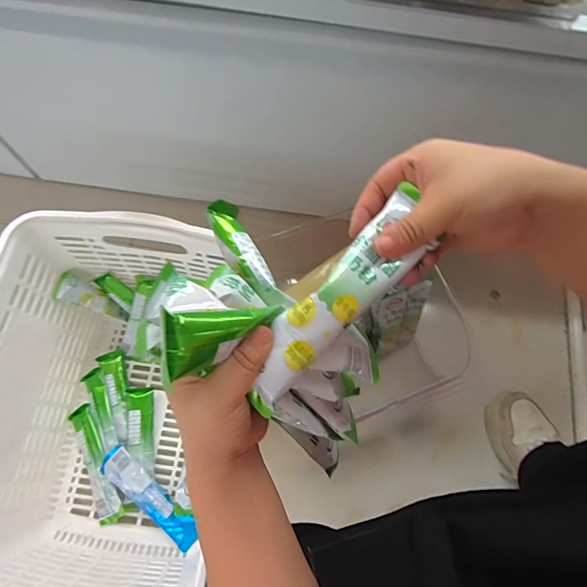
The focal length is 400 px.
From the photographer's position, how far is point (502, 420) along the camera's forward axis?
23.87 inches

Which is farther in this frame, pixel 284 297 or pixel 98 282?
pixel 98 282

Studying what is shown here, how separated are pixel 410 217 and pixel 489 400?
20.28 inches

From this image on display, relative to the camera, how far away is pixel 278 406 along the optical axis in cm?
27.3

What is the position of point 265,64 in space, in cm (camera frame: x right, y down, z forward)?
(-3.4, -27.5, 48.2)

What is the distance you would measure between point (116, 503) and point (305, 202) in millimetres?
538

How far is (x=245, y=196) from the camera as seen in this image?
0.716m

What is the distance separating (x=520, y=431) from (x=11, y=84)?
86.4cm

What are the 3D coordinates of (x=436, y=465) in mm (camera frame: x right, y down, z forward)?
(219, 265, 619)

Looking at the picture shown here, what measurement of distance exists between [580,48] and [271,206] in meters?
0.465

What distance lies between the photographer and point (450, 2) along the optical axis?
38.3cm

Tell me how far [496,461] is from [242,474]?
1.679ft

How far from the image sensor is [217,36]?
462 mm

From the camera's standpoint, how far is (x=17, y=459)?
20.26 inches

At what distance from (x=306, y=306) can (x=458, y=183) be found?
0.112 metres

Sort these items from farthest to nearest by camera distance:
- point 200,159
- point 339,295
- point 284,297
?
1. point 200,159
2. point 284,297
3. point 339,295

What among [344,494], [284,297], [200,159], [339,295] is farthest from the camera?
[200,159]

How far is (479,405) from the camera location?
2.106 ft

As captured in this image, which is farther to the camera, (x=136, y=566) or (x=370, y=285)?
(x=136, y=566)

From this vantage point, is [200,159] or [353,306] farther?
[200,159]

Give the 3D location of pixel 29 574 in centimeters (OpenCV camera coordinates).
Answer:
(-30.8, 32.7, 46.8)

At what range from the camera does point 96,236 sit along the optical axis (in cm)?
50.3

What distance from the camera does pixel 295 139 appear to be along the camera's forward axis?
571 millimetres
